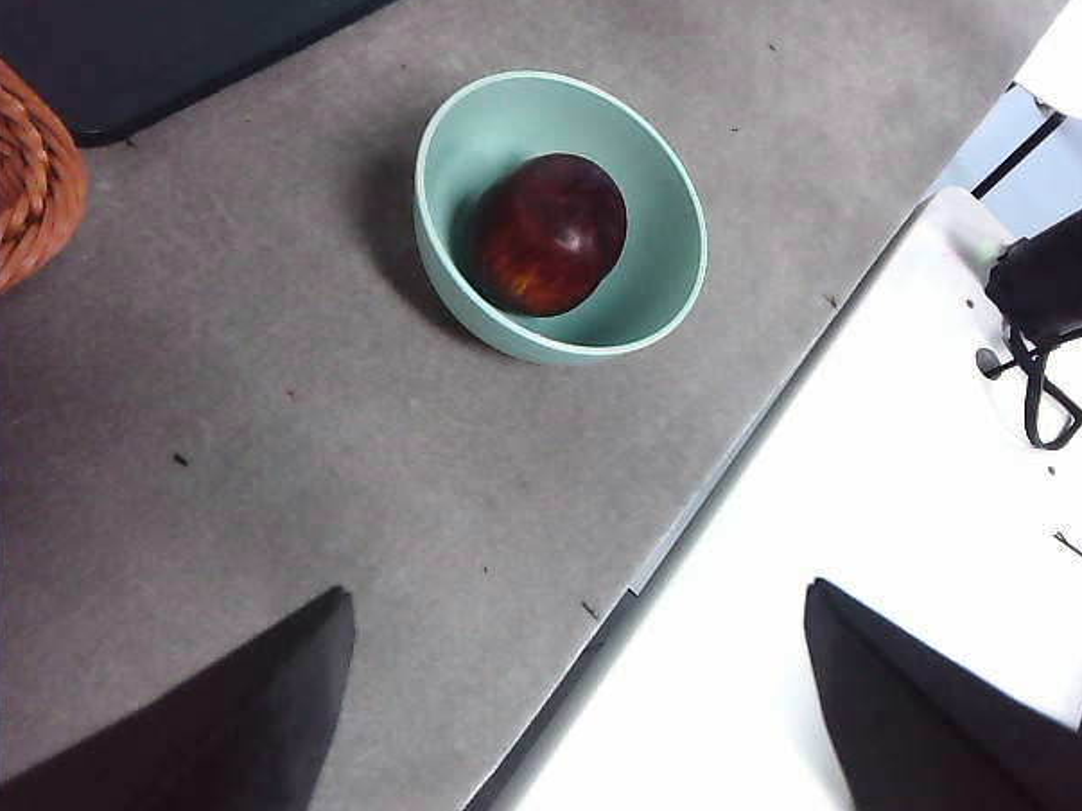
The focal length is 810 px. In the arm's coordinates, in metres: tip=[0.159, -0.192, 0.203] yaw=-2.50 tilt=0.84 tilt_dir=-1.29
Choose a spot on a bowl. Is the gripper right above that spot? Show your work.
Bowl: at (510, 117)
Going straight down, the gripper lands at: (386, 697)
Offset right in the image ≈ 0.022 m
Offset up in the image ≈ 0.223 m
Image right, in the arm's axes = (cos(yaw), sin(yaw)) = (cos(-2.50), sin(-2.50)) = (-0.801, -0.598)
Image up, in the arm's axes = (-sin(yaw), cos(yaw)) = (0.598, -0.801)
Move = offset right × image right + offset up × image up = 0.022 × (-0.801, -0.598) + 0.223 × (0.598, -0.801) = (0.116, -0.192) m
Goal = tip + move = (0.159, -0.192) + (0.116, -0.192) = (0.275, -0.384) m
Distance to move = √(0.116² + (-0.192)²) = 0.224 m
Lined up (within 0.02 m)? 0.224 ≥ 0.02, so no
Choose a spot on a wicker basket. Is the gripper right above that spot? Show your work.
Wicker basket: at (40, 171)
Going straight down, the gripper lands at: (386, 697)
Offset right in the image ≈ -0.119 m
Offset up in the image ≈ 0.129 m
Image right, in the arm's axes = (cos(yaw), sin(yaw)) = (cos(-2.50), sin(-2.50)) = (-0.801, -0.598)
Image up, in the arm's axes = (-sin(yaw), cos(yaw)) = (0.598, -0.801)
Move = offset right × image right + offset up × image up = -0.119 × (-0.801, -0.598) + 0.129 × (0.598, -0.801) = (0.172, -0.032) m
Goal = tip + move = (0.159, -0.192) + (0.172, -0.032) = (0.331, -0.224) m
Distance to move = √(0.172² + (-0.032)²) = 0.175 m
Lined up (within 0.02 m)? 0.175 ≥ 0.02, so no
